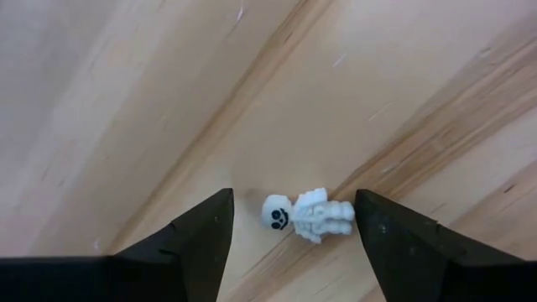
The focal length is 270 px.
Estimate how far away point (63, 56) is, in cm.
10.5
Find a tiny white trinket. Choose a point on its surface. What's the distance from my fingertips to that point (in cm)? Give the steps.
Where the fingertips would meet: pixel (296, 201), depth ~ 11.0 cm
Tiny white trinket: pixel (320, 216), depth ~ 10.4 cm
Ahead = object depth - fingertip depth = 10.4 - 11.0 = -0.6 cm
Right of the fingertips ~ 0.9 cm
Down from the fingertips ~ 0.5 cm
Straight-line distance = sqrt(ahead**2 + right**2 + down**2) = sqrt((-0.6)**2 + 0.9**2 + 0.5**2) = 1.2 cm
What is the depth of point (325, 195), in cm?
10.7
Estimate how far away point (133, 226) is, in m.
0.12
